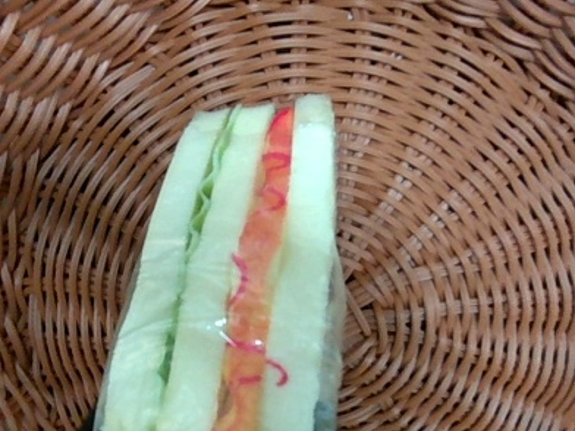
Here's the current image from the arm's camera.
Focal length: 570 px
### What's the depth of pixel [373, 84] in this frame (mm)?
roughly 195 millimeters

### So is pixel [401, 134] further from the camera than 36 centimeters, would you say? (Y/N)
N

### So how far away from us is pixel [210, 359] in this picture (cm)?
roughly 12.5 centimeters

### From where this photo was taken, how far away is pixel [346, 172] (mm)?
roughly 199 millimeters

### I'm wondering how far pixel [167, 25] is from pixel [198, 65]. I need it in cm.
roughly 1.6 centimeters

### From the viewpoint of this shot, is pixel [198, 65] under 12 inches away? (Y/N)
Y

